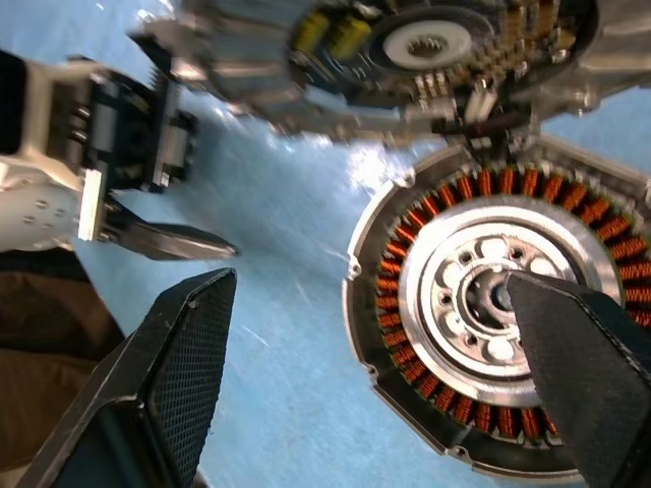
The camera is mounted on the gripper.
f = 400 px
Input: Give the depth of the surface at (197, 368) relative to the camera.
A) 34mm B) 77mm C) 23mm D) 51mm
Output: B
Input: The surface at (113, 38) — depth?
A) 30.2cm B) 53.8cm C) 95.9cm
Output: A
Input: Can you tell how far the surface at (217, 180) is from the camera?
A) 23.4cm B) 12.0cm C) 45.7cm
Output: A
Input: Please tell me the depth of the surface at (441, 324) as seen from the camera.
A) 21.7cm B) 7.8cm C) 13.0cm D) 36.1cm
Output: C
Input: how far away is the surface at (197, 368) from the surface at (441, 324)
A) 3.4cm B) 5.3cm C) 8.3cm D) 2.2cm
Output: C
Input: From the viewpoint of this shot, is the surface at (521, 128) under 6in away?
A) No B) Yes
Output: B
